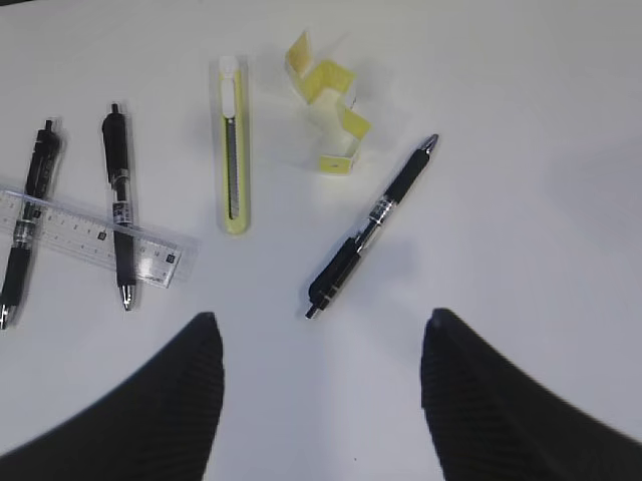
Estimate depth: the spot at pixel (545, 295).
about 30.6 centimetres
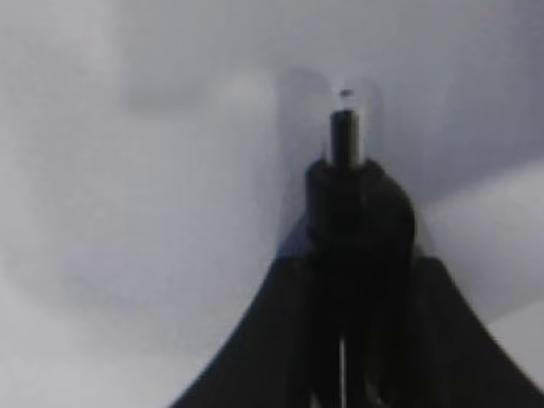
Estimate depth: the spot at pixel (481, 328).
about 9.3 centimetres
